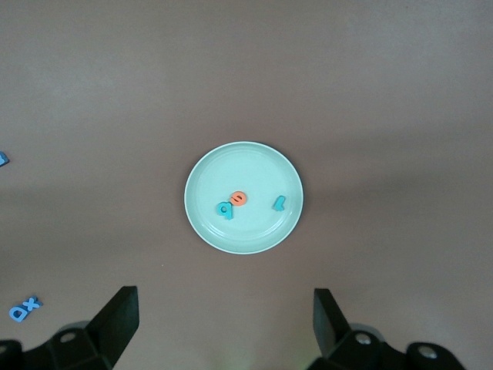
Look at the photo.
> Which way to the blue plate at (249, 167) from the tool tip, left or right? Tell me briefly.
Right, I think.
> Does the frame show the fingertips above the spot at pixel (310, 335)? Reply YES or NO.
YES.
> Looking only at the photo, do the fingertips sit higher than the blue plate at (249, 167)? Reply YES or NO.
NO.
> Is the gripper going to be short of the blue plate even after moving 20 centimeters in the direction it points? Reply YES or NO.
YES
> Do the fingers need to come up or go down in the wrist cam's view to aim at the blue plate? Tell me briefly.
Up, in its own frame.
